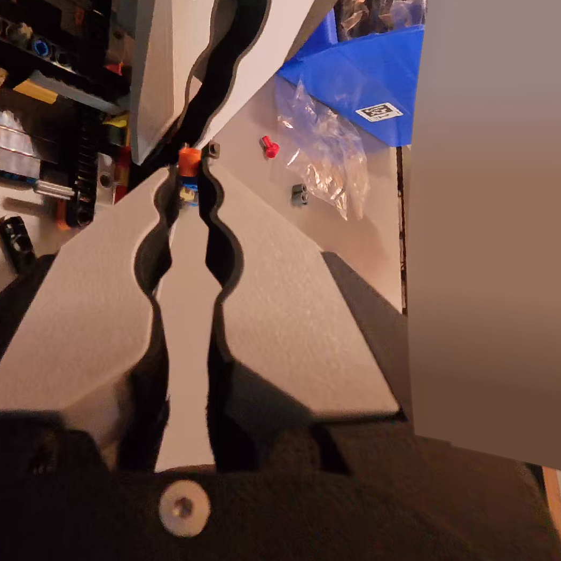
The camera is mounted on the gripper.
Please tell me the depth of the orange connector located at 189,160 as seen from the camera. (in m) 0.132
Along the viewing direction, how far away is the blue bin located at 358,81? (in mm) 334
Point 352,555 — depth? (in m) 0.054
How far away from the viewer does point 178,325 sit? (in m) 0.210
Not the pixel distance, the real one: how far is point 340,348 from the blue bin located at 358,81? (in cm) 30.8
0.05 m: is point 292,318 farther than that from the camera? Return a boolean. true
